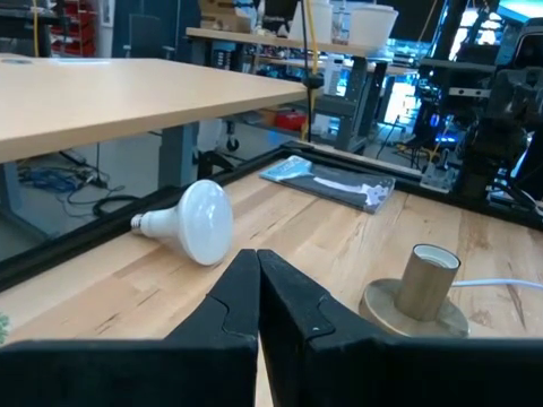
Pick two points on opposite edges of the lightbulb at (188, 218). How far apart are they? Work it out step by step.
Actual span ≈ 7.6 cm
Edges: (178, 239), (207, 180)
Span in pixels = sqrt((207 - 178)^2 + (239 - 180)^2) = 66 px
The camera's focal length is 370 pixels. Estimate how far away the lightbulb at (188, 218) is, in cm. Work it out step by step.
Depth = focal length * actual span / span in pixels = 370 * 7.6 / 66 = 42.6 cm
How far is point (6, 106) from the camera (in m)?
0.540
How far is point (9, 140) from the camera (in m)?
0.418
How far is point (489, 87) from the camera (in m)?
0.493
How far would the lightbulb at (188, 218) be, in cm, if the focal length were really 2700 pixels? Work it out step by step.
Depth = focal length * actual span / span in pixels = 2700 * 7.6 / 66 = 310.9 cm
